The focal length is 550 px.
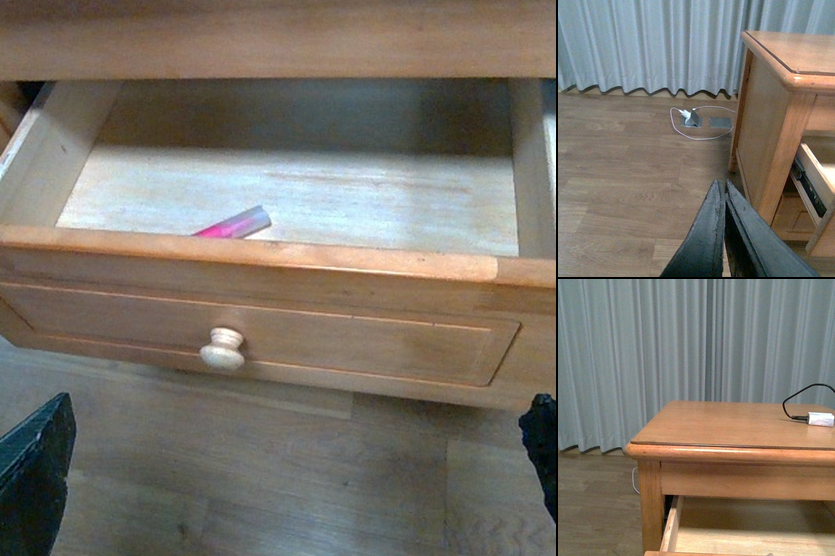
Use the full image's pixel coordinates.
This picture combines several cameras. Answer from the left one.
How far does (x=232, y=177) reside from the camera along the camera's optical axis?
42.2cm

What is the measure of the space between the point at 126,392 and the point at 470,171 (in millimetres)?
469

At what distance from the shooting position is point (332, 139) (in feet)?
1.414

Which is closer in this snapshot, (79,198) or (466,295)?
(466,295)

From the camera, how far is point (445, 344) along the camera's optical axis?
27.7 centimetres

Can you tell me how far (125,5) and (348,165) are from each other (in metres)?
0.199

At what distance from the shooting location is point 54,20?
286mm

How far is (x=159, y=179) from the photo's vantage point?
1.409 ft

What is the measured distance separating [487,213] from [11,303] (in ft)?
1.024

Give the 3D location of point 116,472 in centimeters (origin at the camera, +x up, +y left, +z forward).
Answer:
(-22.1, 18.3, 61.2)

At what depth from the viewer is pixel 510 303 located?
9.35 inches

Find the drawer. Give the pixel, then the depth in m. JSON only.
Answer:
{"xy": [257, 328], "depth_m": 0.297}

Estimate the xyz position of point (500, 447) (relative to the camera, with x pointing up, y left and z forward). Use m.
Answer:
(-0.178, -0.232, 0.586)

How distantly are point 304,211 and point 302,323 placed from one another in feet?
0.439

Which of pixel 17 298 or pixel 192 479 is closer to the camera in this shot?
pixel 17 298

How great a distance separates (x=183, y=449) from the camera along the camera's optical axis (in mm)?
618

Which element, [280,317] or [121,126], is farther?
[121,126]

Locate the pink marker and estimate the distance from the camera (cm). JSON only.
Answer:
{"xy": [231, 224], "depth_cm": 38.2}

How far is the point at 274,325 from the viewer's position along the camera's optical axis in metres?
0.290
